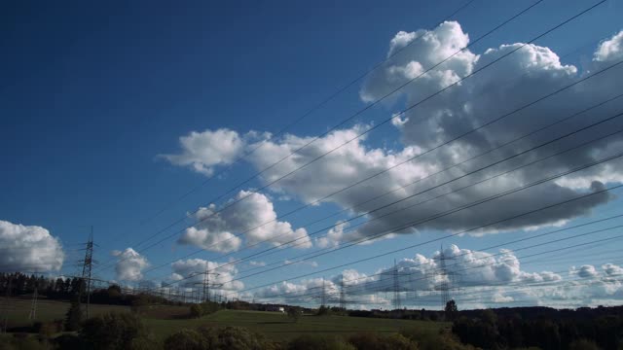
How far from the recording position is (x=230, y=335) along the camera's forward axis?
2815 inches

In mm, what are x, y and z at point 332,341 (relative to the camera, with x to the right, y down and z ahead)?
(2624, 20928, 67312)

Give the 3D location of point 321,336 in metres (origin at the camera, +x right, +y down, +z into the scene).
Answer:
(1.35, 21.41, 70.94)

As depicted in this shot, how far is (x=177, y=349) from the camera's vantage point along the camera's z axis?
68812 mm

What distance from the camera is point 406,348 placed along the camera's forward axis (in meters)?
69.1

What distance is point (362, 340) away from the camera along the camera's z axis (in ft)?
240

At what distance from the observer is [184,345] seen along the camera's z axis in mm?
68875

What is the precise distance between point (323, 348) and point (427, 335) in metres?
18.7

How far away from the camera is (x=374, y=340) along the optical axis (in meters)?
72.6

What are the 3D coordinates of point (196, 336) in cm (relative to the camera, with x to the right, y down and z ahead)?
(-1509, 2120, 7025)

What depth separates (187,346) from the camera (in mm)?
68875

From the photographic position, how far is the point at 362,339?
73.4 metres

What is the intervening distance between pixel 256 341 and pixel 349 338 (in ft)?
43.3

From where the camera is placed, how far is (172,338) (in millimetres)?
71125
